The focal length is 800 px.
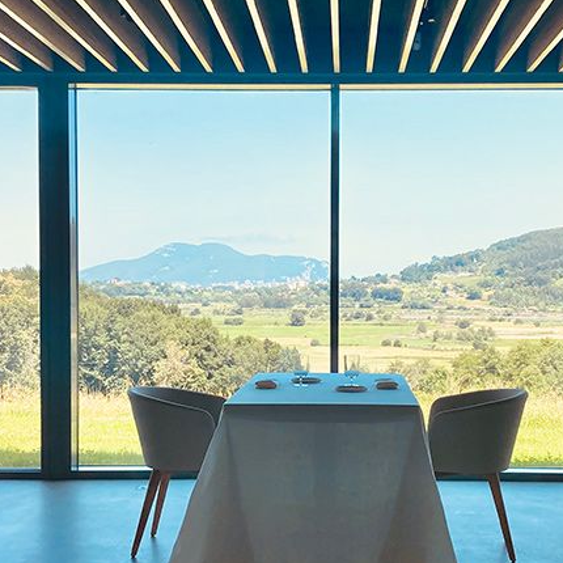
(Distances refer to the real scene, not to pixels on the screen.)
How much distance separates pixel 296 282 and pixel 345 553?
9.33 feet

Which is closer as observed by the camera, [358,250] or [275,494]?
[275,494]

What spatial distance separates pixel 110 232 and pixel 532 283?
10.1 ft

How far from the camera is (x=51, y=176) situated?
19.0 ft

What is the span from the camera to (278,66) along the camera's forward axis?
551 cm

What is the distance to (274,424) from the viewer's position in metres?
3.22

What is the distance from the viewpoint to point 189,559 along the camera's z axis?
3308 millimetres

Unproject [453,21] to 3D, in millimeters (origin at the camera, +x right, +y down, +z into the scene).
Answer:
(936, -1403, 4369)

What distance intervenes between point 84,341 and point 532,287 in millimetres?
3269

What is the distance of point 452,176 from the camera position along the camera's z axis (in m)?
5.83

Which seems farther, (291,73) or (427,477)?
(291,73)

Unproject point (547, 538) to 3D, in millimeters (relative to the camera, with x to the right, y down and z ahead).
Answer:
(1418, 1369, 4079)

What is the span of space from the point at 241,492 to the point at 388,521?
61cm

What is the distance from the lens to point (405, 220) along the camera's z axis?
5.78 metres

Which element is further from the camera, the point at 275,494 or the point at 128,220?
the point at 128,220

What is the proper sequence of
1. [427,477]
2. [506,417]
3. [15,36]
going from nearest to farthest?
[427,477]
[506,417]
[15,36]

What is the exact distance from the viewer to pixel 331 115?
5699 mm

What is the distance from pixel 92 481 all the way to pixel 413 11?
3709 millimetres

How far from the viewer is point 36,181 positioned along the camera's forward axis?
19.2 feet

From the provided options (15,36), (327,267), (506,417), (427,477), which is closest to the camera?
(427,477)

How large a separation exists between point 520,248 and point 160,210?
8.67ft

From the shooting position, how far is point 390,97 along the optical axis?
5754mm

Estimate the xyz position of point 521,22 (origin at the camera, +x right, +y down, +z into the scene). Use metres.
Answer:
(1.33, -1.42, 4.42)
